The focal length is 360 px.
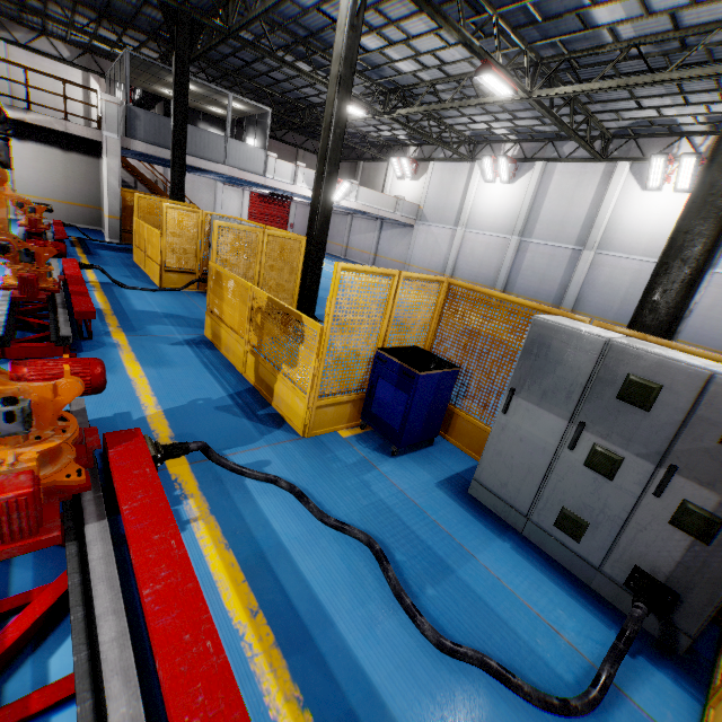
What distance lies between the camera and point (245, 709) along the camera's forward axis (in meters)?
1.56

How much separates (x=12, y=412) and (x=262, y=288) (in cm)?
604

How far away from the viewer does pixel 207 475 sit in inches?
145

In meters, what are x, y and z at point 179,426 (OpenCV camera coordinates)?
(-2.18, 0.79, 4.34)

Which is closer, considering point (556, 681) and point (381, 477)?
point (556, 681)

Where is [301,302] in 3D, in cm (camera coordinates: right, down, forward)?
(-162, -159, 988)

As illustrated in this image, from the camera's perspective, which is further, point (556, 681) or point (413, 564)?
point (413, 564)

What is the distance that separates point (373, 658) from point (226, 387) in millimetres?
4080

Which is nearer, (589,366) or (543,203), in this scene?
(589,366)

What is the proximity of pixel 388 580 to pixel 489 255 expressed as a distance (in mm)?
22187

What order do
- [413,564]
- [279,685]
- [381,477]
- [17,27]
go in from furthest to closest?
1. [17,27]
2. [381,477]
3. [413,564]
4. [279,685]

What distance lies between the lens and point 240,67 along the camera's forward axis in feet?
61.1

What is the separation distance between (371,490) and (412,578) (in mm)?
1073

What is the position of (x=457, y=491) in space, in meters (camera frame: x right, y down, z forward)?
(1.15, 1.55, 4.29)

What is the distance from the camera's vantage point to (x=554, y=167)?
19.0 meters

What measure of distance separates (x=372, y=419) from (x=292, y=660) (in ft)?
9.59

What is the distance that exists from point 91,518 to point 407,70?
733 inches

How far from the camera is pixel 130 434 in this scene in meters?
3.08

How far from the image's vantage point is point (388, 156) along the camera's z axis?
2761 centimetres

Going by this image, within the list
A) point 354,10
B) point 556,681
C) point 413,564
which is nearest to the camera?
point 556,681

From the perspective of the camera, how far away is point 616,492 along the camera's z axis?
3.12 m

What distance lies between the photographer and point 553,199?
19.1 metres

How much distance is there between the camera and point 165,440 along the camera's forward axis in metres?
4.05
